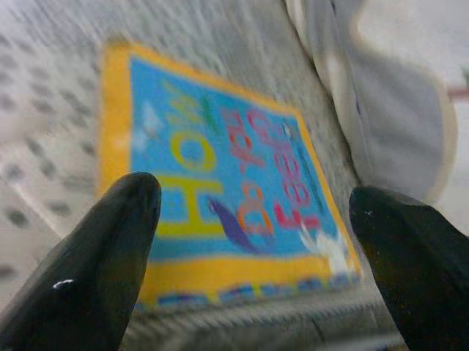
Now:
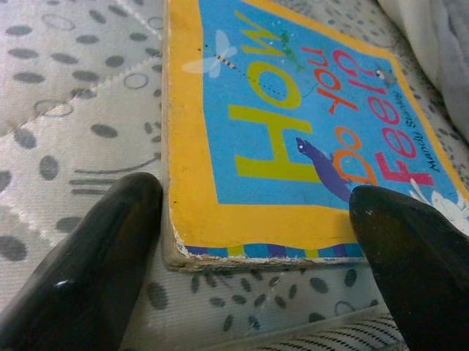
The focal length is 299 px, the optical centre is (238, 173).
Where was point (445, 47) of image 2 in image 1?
[357, 125]
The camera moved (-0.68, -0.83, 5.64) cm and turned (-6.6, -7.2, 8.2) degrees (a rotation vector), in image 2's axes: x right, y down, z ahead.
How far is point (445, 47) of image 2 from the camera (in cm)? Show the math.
Same point in image 1: (357, 125)
Lens distortion: small
Corrected for the turn = (357, 125) rotated by (6.6, 7.2, -8.2) degrees = (396, 64)
Parallax in x = 396 - 445 = -49 px
Pixels from centre = 396 - 238 = 158 px
Depth = (focal length · move right - pixels from centre · move ahead) / parallax = (299 · (-0.68) - 158 · 5.64) / (-49) = (-203.32 - 891.12) / (-49) = -1094.44 / (-49) = 22.3 cm
